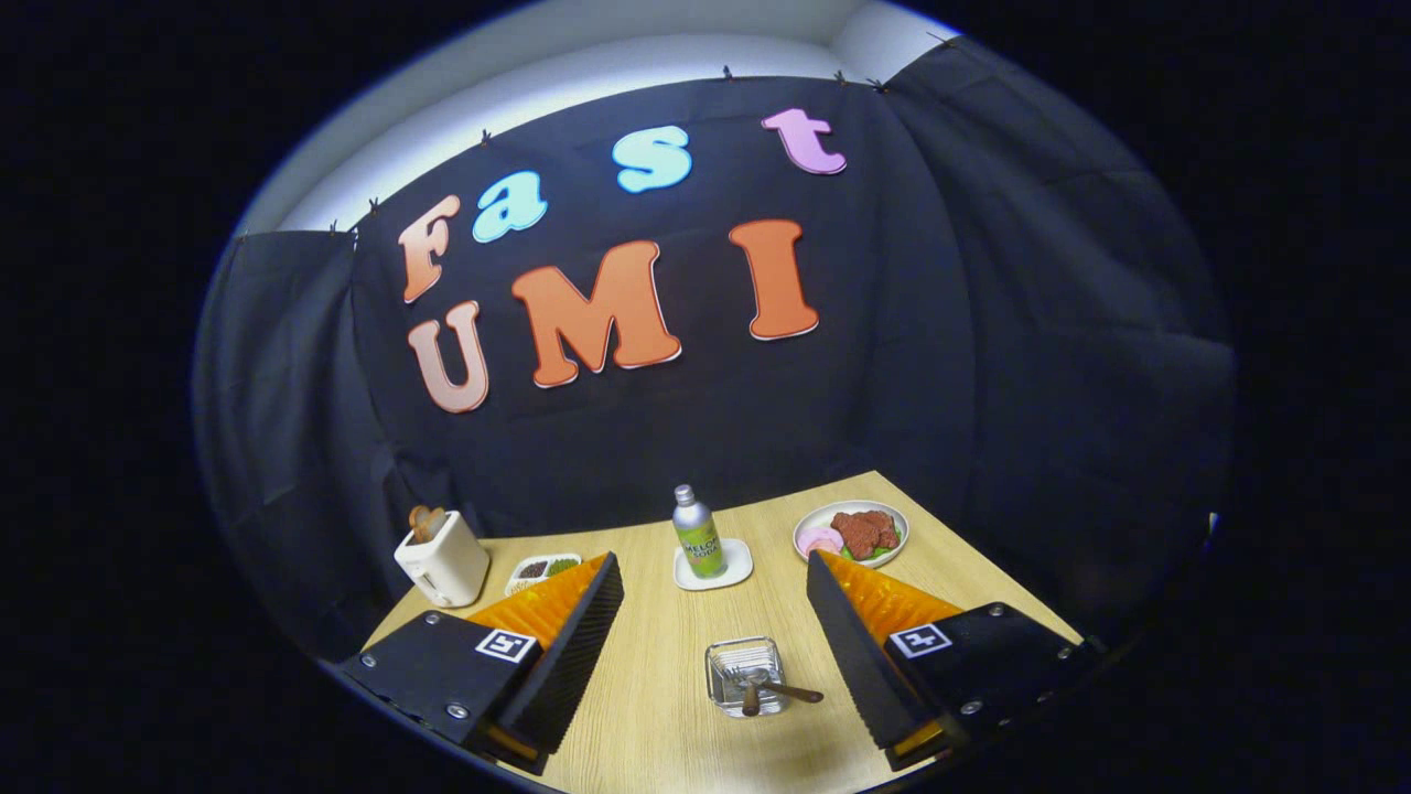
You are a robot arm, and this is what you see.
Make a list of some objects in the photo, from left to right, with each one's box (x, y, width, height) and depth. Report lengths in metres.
- orange letter: [408, 301, 80, 111]; 0.795 m
- blue letter: [472, 171, 76, 72]; 0.670 m
- orange letter: [511, 242, 170, 146]; 0.743 m
- blue letter: [612, 126, 80, 68]; 0.663 m
- green silver bottle: [672, 484, 54, 95]; 0.501 m
- white round plate: [674, 538, 79, 53]; 0.573 m
- orange letter: [729, 219, 90, 122]; 0.770 m
- pink round food slice: [796, 525, 47, 33]; 0.559 m
- brown meat: [830, 513, 49, 47]; 0.523 m

